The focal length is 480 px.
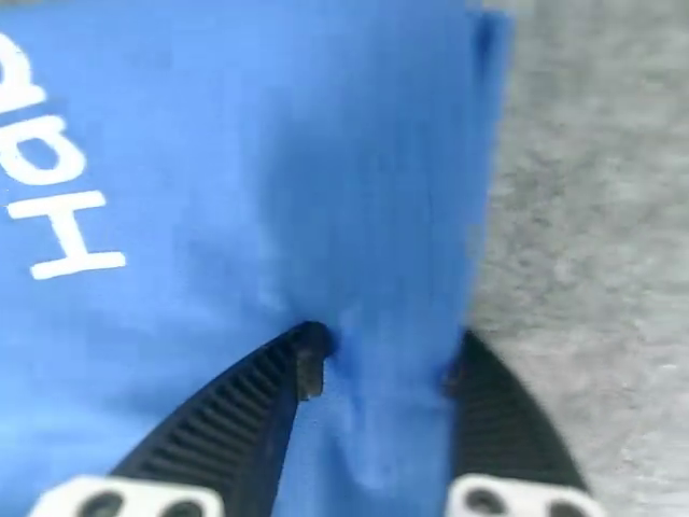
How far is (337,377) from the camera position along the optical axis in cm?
12.2

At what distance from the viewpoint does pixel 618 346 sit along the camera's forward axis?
11.5 centimetres

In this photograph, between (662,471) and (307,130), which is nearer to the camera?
(307,130)

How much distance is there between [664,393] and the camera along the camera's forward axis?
12.2 cm

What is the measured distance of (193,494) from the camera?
74 millimetres

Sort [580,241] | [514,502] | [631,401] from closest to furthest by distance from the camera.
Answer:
[514,502] < [580,241] < [631,401]

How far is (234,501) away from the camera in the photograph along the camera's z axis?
78mm

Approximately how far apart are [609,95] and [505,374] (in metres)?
0.059

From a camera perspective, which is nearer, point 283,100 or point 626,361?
point 283,100

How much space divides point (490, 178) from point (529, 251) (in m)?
0.020

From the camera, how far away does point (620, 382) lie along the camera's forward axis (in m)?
0.121

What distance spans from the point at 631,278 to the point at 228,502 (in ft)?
0.299

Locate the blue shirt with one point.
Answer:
[270, 163]

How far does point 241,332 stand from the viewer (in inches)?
4.56

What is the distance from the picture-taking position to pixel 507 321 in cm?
11.2

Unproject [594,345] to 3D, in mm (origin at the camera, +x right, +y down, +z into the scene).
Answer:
(56, 20, 115)

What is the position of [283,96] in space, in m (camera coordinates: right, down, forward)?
(-0.013, -0.029, 0.086)

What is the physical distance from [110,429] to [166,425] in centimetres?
5.3
